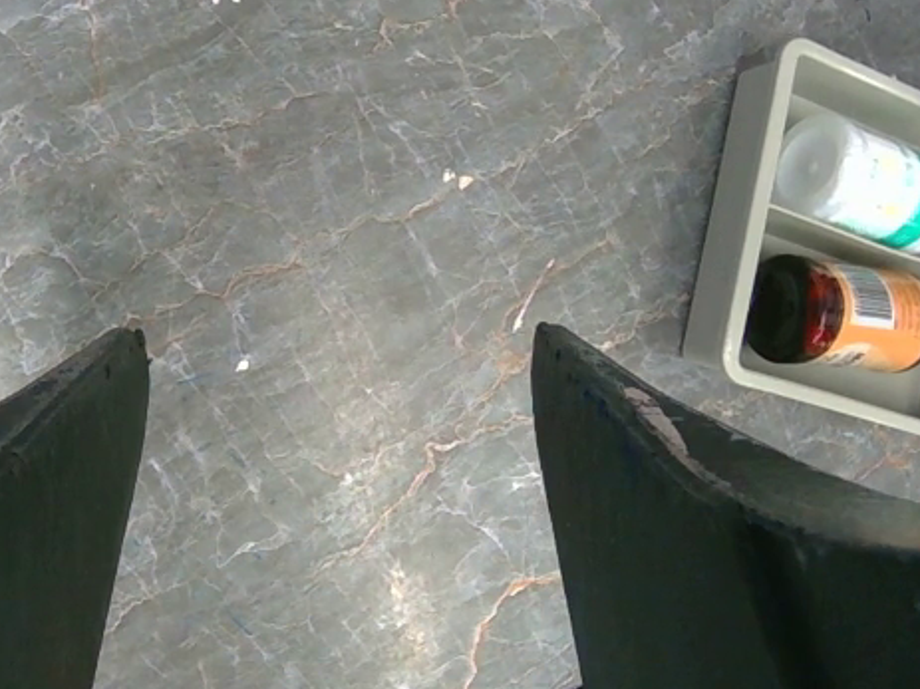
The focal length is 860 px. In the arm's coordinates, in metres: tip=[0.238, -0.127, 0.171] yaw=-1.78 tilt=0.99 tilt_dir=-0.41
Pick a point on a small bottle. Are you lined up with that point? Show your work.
Small bottle: pixel (839, 314)
Where the gripper would land if lowered straight down: (207, 325)
Error right in the picture: about 0.241 m
Error up in the picture: about 0.002 m
Picture right, in the arm's axes = (cos(yaw), sin(yaw)) = (cos(-1.78), sin(-1.78)) = (-0.208, -0.978)
Picture up, in the arm's axes = (-sin(yaw), cos(yaw)) = (0.978, -0.208)
Move = error right * picture right + error up * picture up = 0.241 * (-0.208, -0.978) + 0.002 * (0.978, -0.208) = (-0.048, -0.236) m
Goal = tip + move = (0.238, -0.127) + (-0.048, -0.236) = (0.190, -0.363) m
Distance to move = sqrt((-0.048)^2 + (-0.236)^2) = 0.241 m
Lined up (within 0.02 m)? 0.241 >= 0.02, so no
